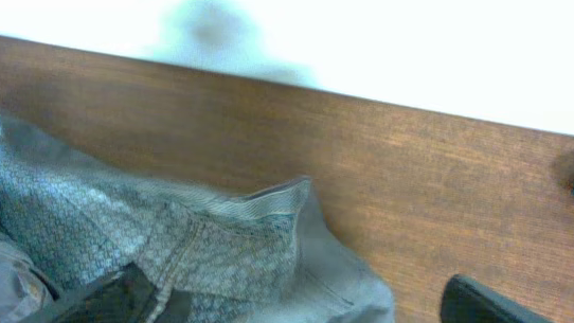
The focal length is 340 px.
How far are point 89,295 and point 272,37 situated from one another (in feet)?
0.681

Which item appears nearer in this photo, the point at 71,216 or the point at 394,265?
the point at 394,265

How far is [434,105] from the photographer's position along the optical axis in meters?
0.262

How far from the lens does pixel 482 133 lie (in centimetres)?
25.3

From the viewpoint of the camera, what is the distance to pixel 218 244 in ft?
0.794

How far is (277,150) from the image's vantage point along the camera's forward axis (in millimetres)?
271

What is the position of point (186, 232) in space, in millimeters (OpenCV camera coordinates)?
(-72, 51, 248)

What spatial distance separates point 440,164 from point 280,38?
14.6cm

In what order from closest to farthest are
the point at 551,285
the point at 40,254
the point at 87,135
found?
the point at 551,285
the point at 40,254
the point at 87,135

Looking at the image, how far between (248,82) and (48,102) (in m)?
0.194

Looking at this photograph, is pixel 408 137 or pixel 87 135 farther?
pixel 87 135

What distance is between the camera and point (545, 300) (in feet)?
0.690

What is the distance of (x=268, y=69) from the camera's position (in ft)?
0.922

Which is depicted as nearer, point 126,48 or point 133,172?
point 133,172

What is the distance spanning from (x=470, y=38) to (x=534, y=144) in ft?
0.348

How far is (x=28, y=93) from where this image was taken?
0.330 m

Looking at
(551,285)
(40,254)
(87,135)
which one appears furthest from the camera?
(87,135)

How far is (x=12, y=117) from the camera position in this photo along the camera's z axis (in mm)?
308

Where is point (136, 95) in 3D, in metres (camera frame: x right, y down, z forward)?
(-0.136, -0.059, 0.310)

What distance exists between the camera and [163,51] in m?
0.303

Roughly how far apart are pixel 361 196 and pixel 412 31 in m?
0.114

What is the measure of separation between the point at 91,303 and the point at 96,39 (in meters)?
0.312

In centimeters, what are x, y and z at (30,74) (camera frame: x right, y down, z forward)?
(-25.5, -8.6, 33.8)
